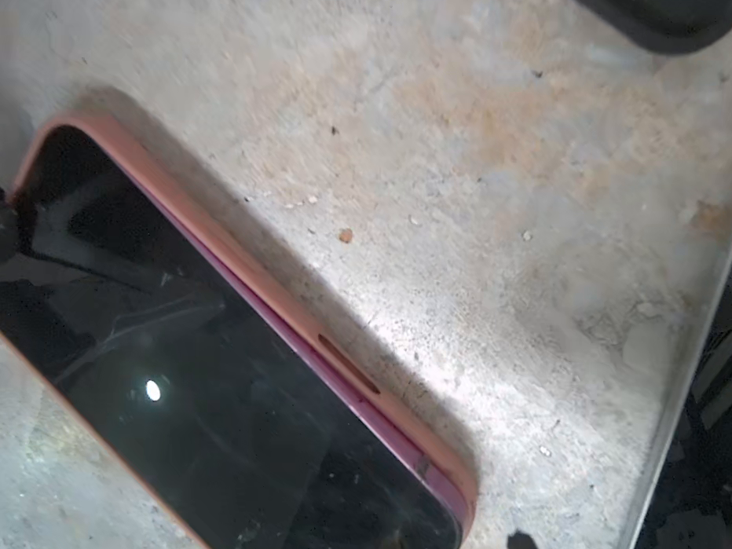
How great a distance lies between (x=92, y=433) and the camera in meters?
0.176

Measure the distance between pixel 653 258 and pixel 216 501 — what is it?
13.6cm

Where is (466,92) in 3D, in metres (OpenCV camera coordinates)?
(0.024, -0.040, 0.121)

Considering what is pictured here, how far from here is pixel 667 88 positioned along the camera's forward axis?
105mm

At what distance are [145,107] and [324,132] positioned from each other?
51 mm

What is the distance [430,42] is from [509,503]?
0.372 feet

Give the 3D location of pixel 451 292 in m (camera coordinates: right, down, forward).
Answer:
(0.022, 0.005, 0.133)

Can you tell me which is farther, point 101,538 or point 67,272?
point 101,538

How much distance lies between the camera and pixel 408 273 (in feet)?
0.448

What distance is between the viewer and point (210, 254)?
14.0cm

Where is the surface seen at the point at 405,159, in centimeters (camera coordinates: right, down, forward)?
(1.0, -2.6, 13.0)

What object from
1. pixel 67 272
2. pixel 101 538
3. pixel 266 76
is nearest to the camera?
pixel 266 76

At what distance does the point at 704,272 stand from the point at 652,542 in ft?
0.205

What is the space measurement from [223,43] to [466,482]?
0.405 feet

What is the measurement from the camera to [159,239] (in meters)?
0.149

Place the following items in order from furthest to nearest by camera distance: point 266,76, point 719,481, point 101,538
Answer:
point 101,538, point 266,76, point 719,481

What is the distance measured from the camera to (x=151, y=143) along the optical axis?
0.504 feet

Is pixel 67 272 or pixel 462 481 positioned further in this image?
pixel 67 272

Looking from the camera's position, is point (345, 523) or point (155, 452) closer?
point (345, 523)

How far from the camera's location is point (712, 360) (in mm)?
105

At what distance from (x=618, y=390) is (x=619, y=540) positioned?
1.57 inches

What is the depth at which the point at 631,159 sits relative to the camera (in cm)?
11.1

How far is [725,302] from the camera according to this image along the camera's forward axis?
10.2cm
